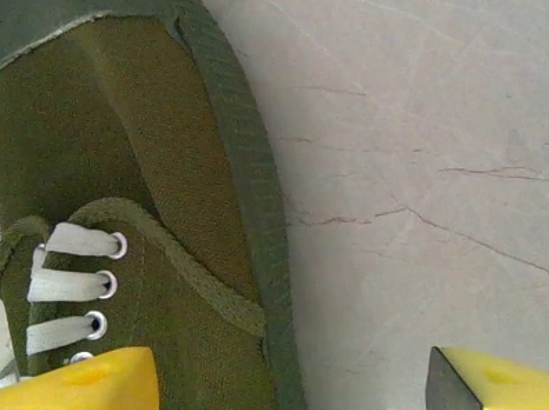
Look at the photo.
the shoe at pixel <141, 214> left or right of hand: Left.
